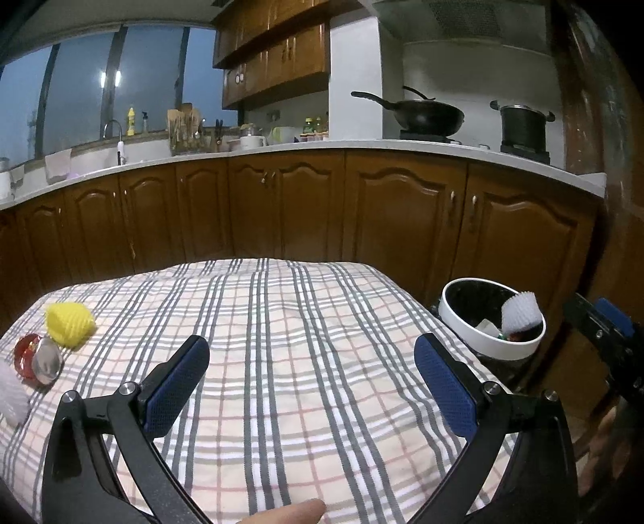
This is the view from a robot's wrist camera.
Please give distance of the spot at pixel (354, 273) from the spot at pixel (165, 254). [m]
1.278 metres
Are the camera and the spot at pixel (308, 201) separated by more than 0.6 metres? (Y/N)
Y
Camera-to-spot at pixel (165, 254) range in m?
1.322 metres
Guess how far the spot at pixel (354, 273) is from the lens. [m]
0.484 metres
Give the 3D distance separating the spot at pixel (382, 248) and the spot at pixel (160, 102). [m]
2.069 metres
